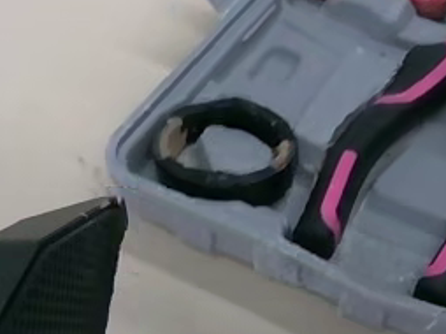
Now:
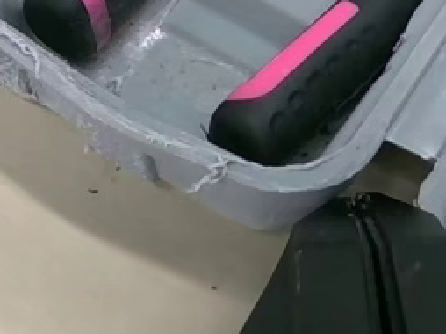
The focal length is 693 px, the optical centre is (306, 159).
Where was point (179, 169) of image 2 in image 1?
[414, 318]
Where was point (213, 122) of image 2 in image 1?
[417, 288]
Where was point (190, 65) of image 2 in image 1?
[383, 254]
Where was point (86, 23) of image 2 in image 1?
[334, 239]
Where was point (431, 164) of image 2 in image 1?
out of view
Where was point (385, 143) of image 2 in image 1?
out of view
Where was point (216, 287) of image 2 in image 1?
out of view
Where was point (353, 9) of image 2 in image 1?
out of view
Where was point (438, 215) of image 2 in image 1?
out of view
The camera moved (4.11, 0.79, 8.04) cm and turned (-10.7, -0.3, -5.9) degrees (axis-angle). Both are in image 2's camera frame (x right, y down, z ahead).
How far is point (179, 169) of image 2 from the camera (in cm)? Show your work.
Match in image 1: (414, 318)
Lens distortion: small
Without the rotation = (414, 318) rotated by (10.7, 0.3, 5.9) degrees = (405, 196)
Parallax in x = 405 - 179 = 226 px
Pixels from centre = 405 - 306 = 99 px
Depth = (focal length * move right - pixels from centre * move ahead) / parallax = (693 * 4.11 - 99 * 8.04) / 226 = (2848.23 - 795.96) / 226 = 2052.27 / 226 = 9.1 cm
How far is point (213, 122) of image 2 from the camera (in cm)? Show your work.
Match in image 1: (417, 288)
Lens distortion: small
Without the rotation = (417, 288) rotated by (10.7, 0.3, 5.9) degrees = (412, 168)
Parallax in x = 412 - 213 = 199 px
Pixels from centre = 412 - 306 = 106 px
Depth = (focal length * move right - pixels from centre * move ahead) / parallax = (693 * 4.11 - 106 * 8.04) / 199 = (2848.23 - 852.24) / 199 = 1995.99 / 199 = 10.0 cm
